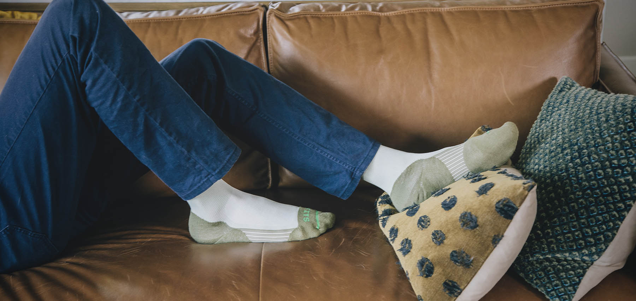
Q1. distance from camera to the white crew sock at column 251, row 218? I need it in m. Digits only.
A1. 0.833

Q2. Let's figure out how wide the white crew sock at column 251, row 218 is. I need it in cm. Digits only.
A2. 8.1

